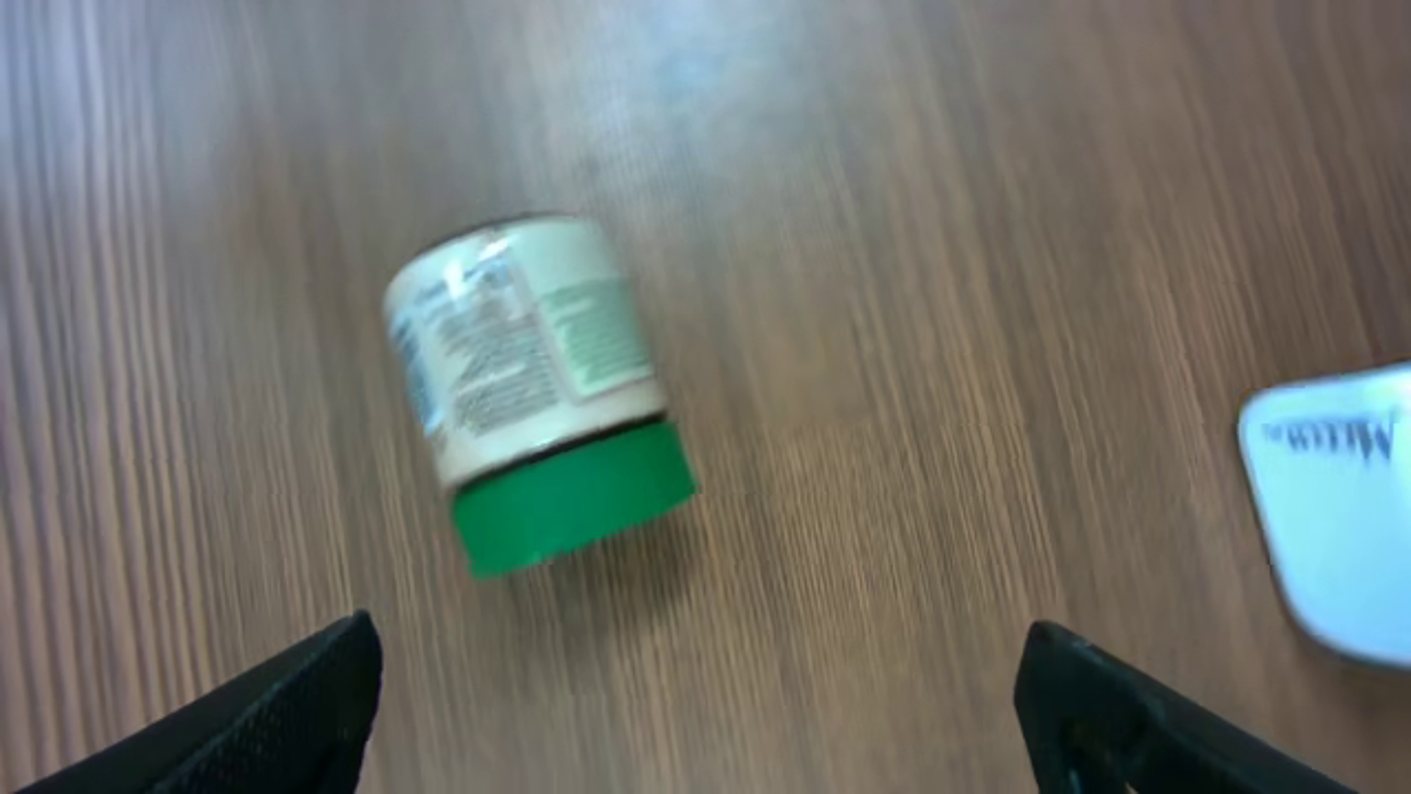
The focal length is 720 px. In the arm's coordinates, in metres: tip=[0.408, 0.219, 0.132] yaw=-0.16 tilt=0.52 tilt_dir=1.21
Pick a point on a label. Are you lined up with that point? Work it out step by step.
Label: at (512, 318)
Going straight down, the gripper lands at: (648, 537)
Error right in the picture: about -0.037 m
Error up in the picture: about 0.059 m
Picture right, in the arm's axes = (cos(yaw), sin(yaw)) = (cos(-0.16), sin(-0.16)) = (0.987, -0.159)
Picture up, in the arm's axes = (-sin(yaw), cos(yaw)) = (0.159, 0.987)
Move = error right * picture right + error up * picture up = -0.037 * (0.987, -0.159) + 0.059 * (0.159, 0.987) = (-0.027, 0.064) m
New position = tip + move = (0.408, 0.219) + (-0.027, 0.064) = (0.381, 0.283) m
Distance to move = sqrt((-0.027)^2 + 0.064^2) = 0.069 m
Lined up (within 0.02 m)? 0.069 >= 0.02, so no
